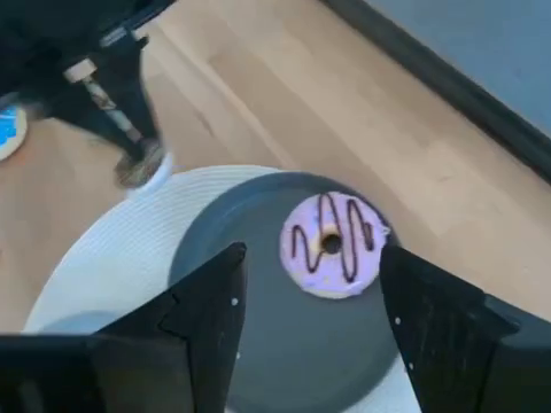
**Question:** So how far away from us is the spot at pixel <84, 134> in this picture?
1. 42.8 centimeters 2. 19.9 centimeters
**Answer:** 1.

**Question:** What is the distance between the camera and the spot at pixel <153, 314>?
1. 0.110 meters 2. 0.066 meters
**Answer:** 2.

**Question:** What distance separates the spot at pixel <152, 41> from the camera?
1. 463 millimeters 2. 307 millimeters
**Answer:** 1.

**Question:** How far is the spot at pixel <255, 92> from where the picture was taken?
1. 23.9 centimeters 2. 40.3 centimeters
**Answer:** 2.

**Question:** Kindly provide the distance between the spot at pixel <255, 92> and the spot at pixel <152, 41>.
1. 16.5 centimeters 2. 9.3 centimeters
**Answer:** 1.

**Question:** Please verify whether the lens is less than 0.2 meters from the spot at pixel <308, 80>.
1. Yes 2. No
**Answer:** 2.

